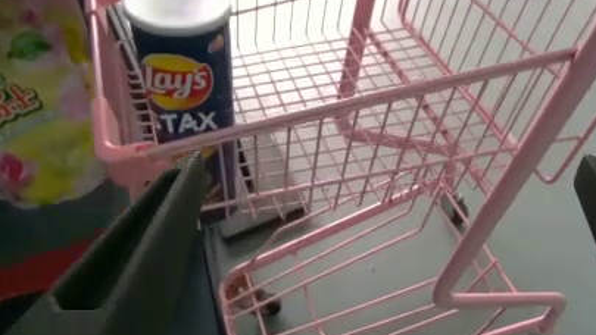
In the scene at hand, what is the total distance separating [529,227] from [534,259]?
0.309ft

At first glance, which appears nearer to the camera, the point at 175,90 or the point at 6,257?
the point at 175,90

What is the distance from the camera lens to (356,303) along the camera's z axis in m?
1.049

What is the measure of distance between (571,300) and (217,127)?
1024mm

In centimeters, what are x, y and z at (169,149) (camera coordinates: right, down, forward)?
(-9.0, -1.3, 35.8)

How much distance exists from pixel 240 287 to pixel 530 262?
69.4 cm

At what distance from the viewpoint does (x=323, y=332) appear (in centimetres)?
100.6

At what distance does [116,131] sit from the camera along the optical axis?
0.400 meters

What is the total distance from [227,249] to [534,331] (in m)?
0.704

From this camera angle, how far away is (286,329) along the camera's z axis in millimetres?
1016

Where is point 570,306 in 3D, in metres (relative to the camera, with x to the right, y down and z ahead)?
(0.625, 0.320, 1.037)

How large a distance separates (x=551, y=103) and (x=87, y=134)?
1.658 ft

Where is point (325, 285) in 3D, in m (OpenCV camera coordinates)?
(0.064, 0.270, 1.087)

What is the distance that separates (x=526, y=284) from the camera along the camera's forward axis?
3.551 feet

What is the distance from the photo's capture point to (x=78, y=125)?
584 millimetres

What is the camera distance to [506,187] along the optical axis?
0.470m

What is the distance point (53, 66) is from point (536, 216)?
1120 millimetres

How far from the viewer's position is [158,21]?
30.8 cm

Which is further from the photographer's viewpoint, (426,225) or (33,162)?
(426,225)

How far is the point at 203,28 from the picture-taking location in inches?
12.28

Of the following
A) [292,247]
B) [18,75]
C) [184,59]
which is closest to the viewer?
[184,59]

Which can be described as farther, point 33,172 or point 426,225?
point 426,225

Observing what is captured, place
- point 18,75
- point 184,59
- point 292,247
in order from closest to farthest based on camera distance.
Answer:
point 184,59 < point 18,75 < point 292,247
